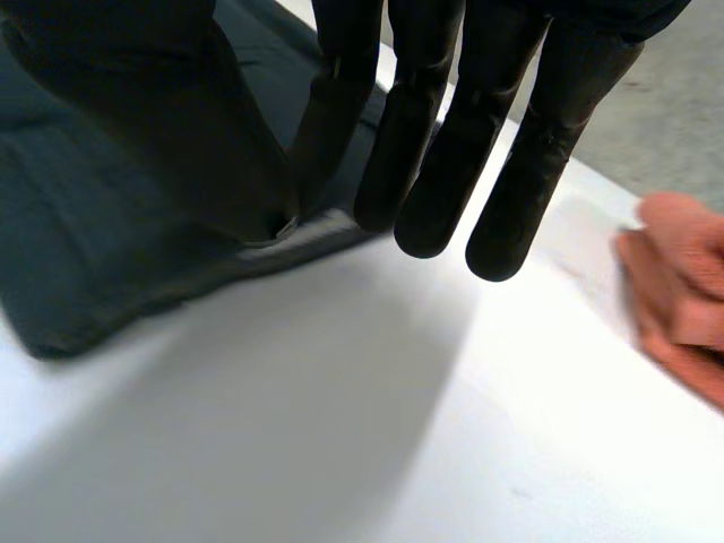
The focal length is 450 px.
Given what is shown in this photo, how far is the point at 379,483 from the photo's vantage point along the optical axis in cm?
12.8

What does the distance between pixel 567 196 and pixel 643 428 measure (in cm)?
27.1

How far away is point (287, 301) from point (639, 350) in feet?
0.67

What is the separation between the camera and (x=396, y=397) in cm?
15.3

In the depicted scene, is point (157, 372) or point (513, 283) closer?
point (157, 372)

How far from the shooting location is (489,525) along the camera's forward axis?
0.441 ft

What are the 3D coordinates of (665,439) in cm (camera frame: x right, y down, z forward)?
(13.9, 7.8, 20.0)

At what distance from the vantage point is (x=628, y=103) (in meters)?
0.56

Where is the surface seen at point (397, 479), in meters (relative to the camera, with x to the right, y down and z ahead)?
(0.012, 0.063, 0.132)

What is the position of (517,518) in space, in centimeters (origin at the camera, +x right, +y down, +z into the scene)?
(5.1, 8.0, 14.1)

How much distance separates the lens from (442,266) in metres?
0.23

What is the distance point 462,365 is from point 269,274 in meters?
0.08

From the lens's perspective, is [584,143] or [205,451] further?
[584,143]

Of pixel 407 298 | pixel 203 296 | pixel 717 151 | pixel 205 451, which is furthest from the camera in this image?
pixel 717 151

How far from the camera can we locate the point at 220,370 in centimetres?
13.5

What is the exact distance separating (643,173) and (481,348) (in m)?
0.53

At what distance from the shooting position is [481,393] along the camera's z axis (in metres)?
0.17

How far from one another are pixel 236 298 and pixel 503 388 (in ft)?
0.36

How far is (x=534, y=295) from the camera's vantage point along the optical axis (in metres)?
0.25

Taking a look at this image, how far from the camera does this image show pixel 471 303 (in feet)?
0.70

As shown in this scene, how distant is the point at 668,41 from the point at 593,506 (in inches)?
22.79

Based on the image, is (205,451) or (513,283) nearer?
(205,451)

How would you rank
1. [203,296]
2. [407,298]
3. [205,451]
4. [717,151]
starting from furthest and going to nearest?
[717,151] > [407,298] > [203,296] > [205,451]
